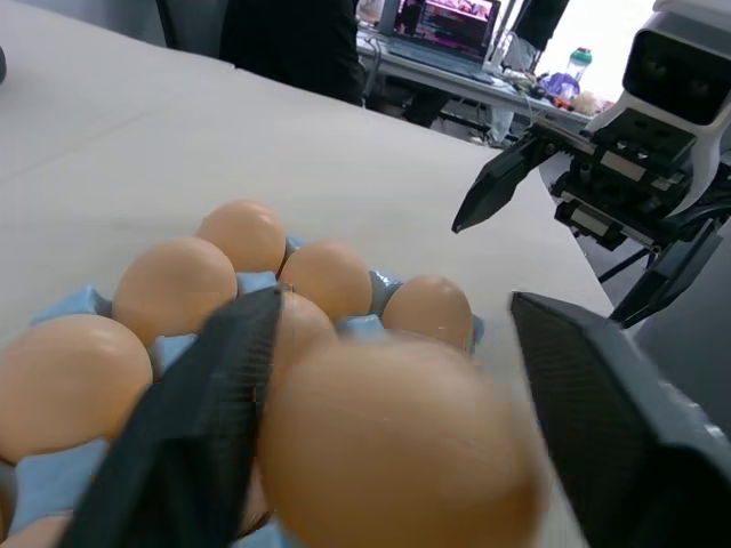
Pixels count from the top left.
In terms of distance to the camera, which is greater: pixel 661,305 or pixel 390,24? pixel 390,24
At what distance from the camera does pixel 722,66 appear? 0.182 m
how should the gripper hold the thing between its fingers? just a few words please gently, with a light squeeze
i need the depth for the point at 400,446 0.073 m
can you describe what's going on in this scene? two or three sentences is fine a dark two-fingered gripper is around a brown egg, with more brown eggs sitting in a blue tray on a pale table. another robot gripper with a white body and black fingers is off to the right. in the background there's a laptop on another table and some people partly in view.
what's the real distance the point at 400,446 to pixel 722,66 0.211 m
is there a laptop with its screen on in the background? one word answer yes
